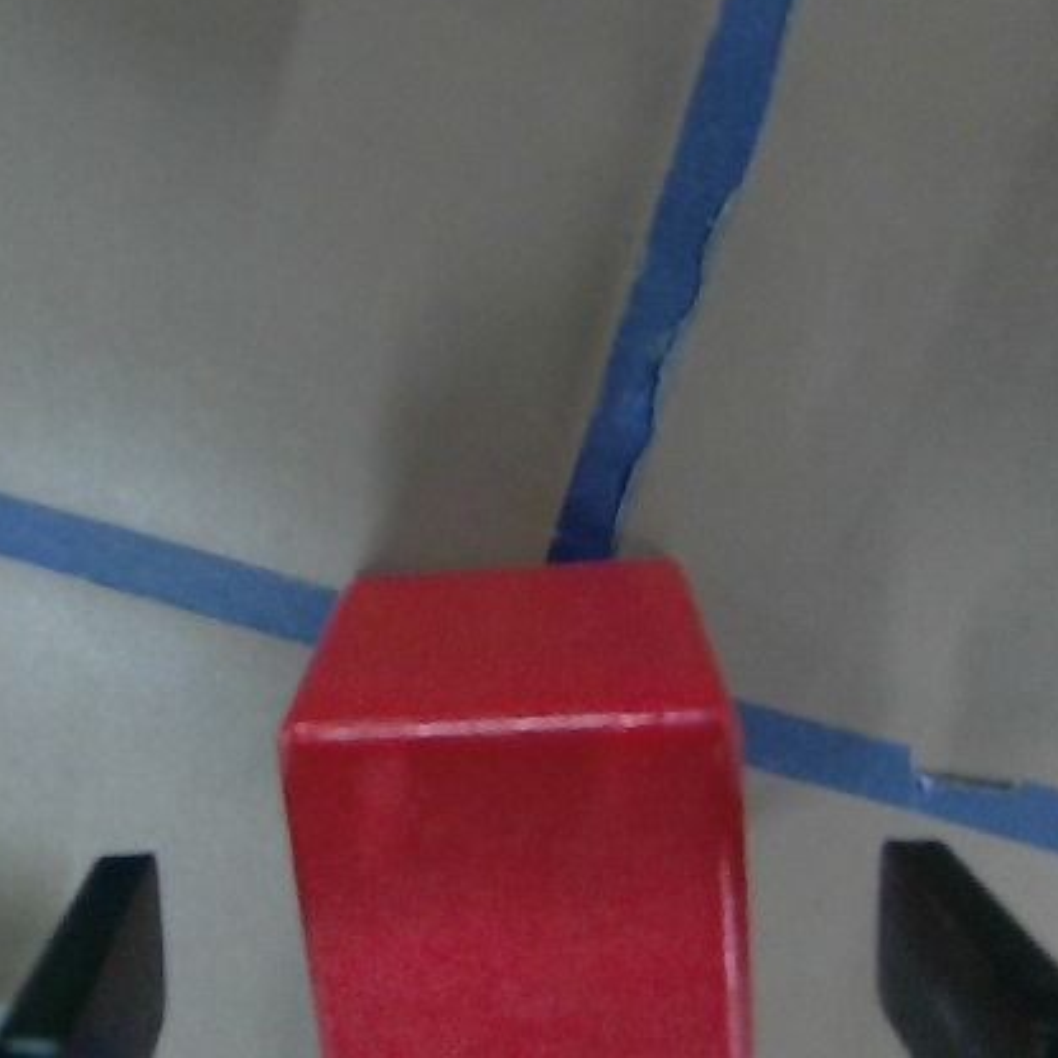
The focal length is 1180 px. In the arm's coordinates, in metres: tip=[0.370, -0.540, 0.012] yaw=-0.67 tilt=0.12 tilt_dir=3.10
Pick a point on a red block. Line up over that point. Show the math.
Red block: pixel (509, 832)
Where the gripper would land: (511, 873)
Error right in the image ~ 0.000 m
Error up in the image ~ 0.022 m
Image right, in the arm's axes = (cos(yaw), sin(yaw)) = (cos(-0.67), sin(-0.67)) = (0.784, -0.621)
Image up, in the arm's axes = (-sin(yaw), cos(yaw)) = (0.621, 0.784)
Move = error right * image right + error up * image up = 0.000 * (0.784, -0.621) + 0.022 * (0.621, 0.784) = (0.014, 0.017) m
New position = tip + move = (0.370, -0.540) + (0.014, 0.017) = (0.384, -0.523) m
Length of the move = sqrt(0.014**2 + 0.017**2) = 0.022 m
Lined up already (within 0.02 m)? 0.022 >= 0.02, so no
